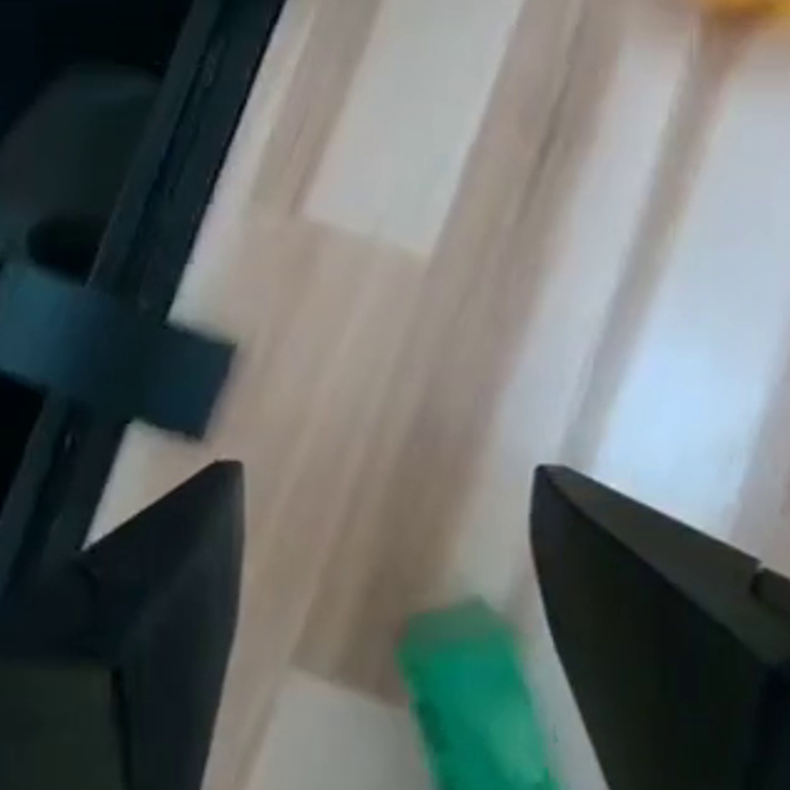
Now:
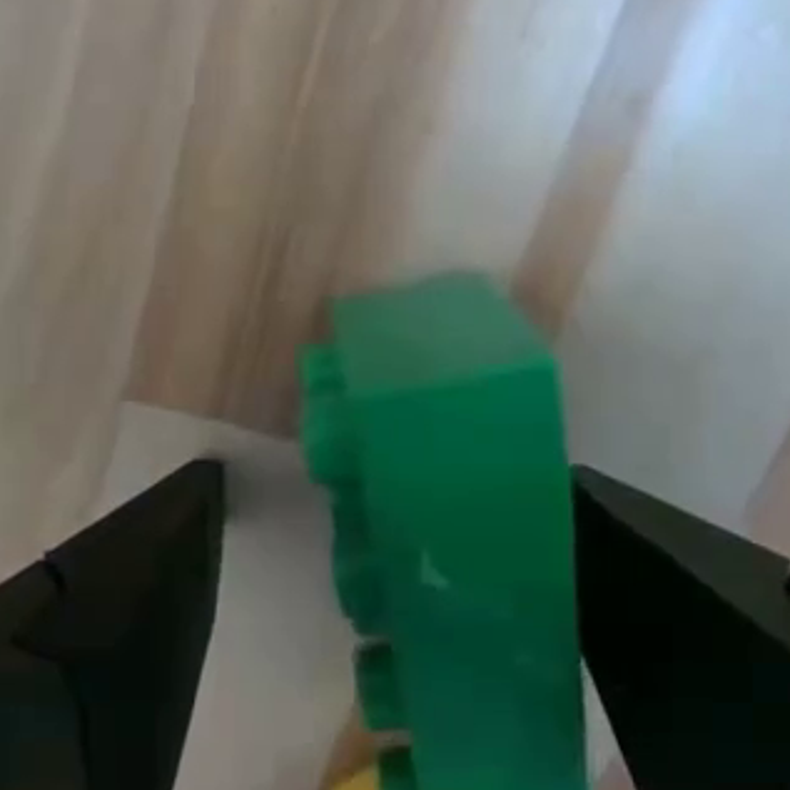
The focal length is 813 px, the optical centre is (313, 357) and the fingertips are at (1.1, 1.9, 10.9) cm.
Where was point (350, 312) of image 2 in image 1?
[417, 624]
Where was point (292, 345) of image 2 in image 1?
[388, 645]
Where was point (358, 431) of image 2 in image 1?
[433, 697]
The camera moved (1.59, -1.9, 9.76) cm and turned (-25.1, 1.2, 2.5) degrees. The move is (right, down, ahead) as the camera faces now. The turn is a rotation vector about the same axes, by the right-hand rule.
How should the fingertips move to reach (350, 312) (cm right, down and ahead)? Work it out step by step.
Match in image 1: (417, 624)
Lens distortion: small
Corrected for the turn = (417, 624) rotated by (25.1, -1.2, -2.5) degrees = (399, 254)
Parallax in y = 254 - 312 = -58 px
Pixels from centre = 254 - 357 = -103 px
Depth = (focal length * move down - pixels from centre * move ahead) / parallax = (813 * (-1.9) - (-103) * 9.76) / (-58) = (-1544.7 - (-1005.28)) / (-58) = -539.42 / (-58) = 9.3 cm
Right of the camera = (x - centre x) * depth / focal length = (350 - 313) * 9.3 / 813 = 0.4 cm
Down from the camera = (y - centre y) * depth / focal length = (312 - 357) * 9.3 / 813 = -0.5 cm
Offset = (right, down, depth) - fingertips = (0.4, -0.5, 9.3) - (1.1, 1.9, 10.9) = (-0.7, -2.4, -1.6) cm
Would the fingertips close on that exact spot? no
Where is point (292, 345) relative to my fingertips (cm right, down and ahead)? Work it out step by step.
Match in image 1: (388, 645)
Lens distortion: small
Corrected for the turn = (388, 645) rotated by (25.1, -1.2, -2.5) degrees = (371, 274)
Parallax in x = 371 - 292 = 79 px
Pixels from centre = 371 - 313 = 58 px
Depth = (focal length * move right - pixels from centre * move ahead) / parallax = (813 * 1.59 - 58 * 9.76) / 79 = (1292.67 - 566.08) / 79 = 726.59 / 79 = 9.2 cm
Right of the camera = (x - centre x) * depth / focal length = (292 - 313) * 9.2 / 813 = -0.2 cm
Down from the camera = (y - centre y) * depth / focal length = (345 - 357) * 9.2 / 813 = -0.1 cm
Offset = (right, down, depth) - fingertips = (-0.2, -0.1, 9.2) - (1.1, 1.9, 10.9) = (-1.3, -2.0, -1.7) cm
Would the fingertips close on that exact spot? no
